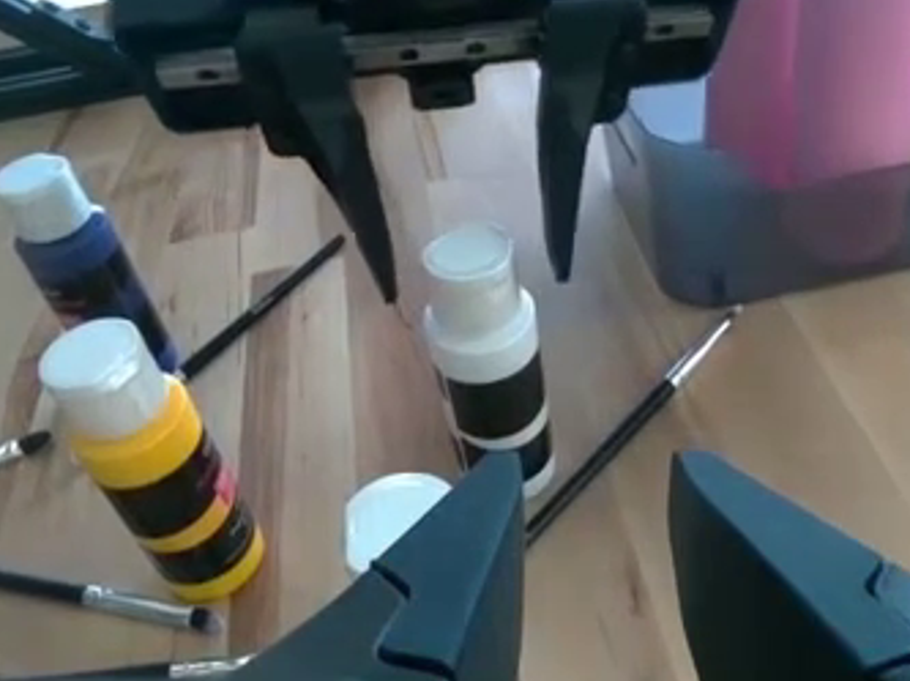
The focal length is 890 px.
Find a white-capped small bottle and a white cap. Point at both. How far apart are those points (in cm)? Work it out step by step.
White-capped small bottle: at (482, 315), depth ≈ 24.7 cm
White cap: at (36, 190), depth ≈ 30.3 cm
Offset across the image ≈ 16.3 cm
Depth offset = 30.3 - 24.7 = 5.6 cm
Total distance = √(offset across the image² + depth offset²) = √(16.3² + 5.6²) = 17.2 cm
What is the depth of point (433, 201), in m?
0.447
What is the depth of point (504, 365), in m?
0.258
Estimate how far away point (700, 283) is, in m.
0.356
